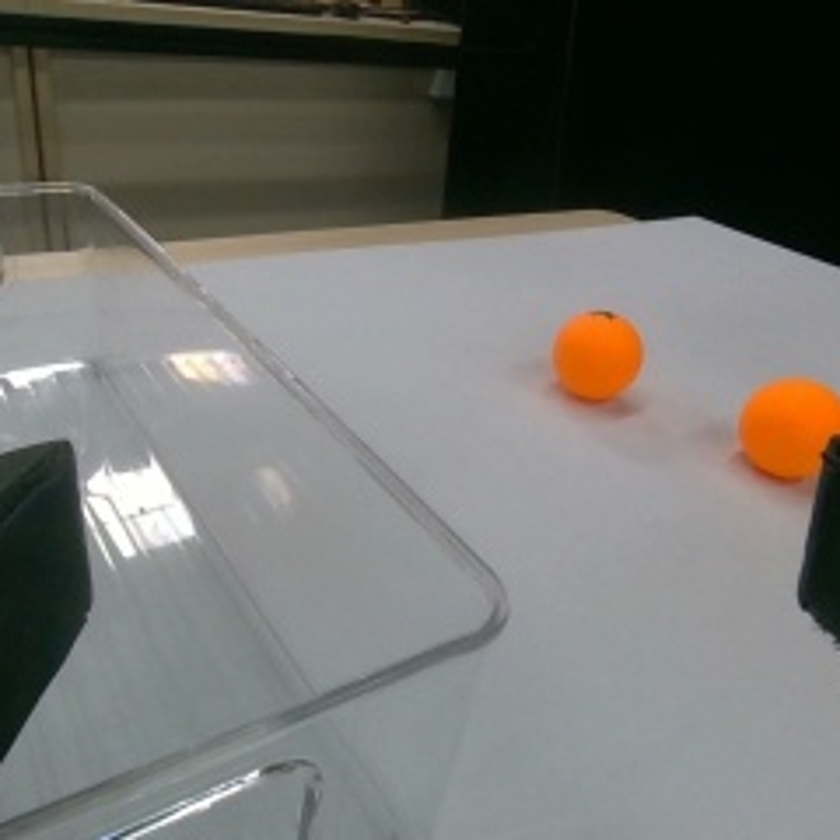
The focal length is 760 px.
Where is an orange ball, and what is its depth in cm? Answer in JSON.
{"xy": [792, 418], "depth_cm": 29.1}
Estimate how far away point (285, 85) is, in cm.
159.0
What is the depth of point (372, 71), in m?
1.69
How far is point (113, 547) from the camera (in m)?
0.23
